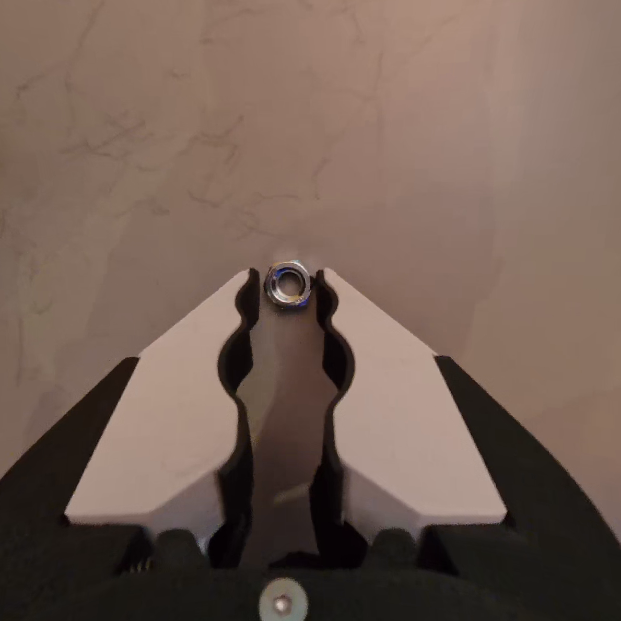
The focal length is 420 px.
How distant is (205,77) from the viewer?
0.495 ft

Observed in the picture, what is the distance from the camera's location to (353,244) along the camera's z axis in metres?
0.15

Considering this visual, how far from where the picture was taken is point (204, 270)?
16.0 cm

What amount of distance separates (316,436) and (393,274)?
69mm

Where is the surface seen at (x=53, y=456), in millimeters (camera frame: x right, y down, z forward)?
(-44, 25, 68)

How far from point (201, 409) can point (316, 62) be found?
12.7 centimetres

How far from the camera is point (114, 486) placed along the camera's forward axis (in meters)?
0.07

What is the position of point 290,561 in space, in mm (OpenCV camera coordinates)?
(-9, 103, 171)

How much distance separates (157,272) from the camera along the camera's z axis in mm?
161

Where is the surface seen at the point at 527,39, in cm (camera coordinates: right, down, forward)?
(7.0, -8.8, 14.2)

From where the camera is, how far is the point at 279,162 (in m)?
0.15

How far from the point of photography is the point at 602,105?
143 mm

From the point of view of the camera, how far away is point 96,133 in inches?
6.14

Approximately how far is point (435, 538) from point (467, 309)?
0.342 feet

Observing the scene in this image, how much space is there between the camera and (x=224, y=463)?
69 millimetres
